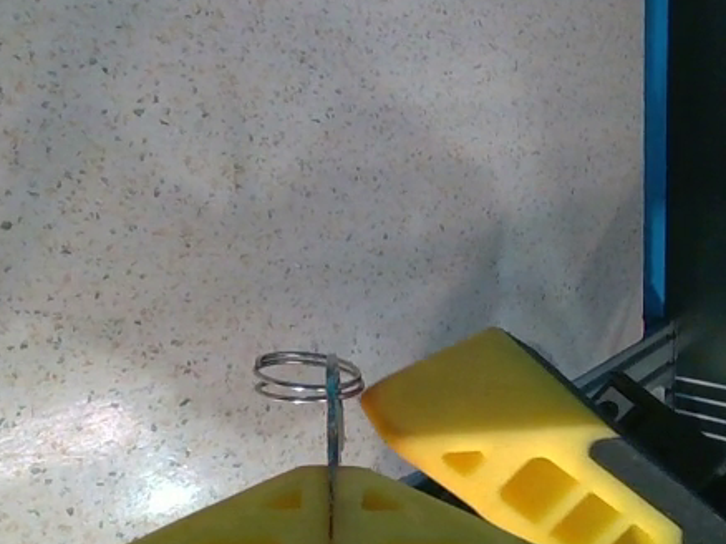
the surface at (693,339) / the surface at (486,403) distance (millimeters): 640
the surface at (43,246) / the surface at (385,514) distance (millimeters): 213
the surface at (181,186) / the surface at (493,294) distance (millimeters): 247
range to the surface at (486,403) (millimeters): 111
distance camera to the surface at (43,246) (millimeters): 242
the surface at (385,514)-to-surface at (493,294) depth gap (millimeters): 378
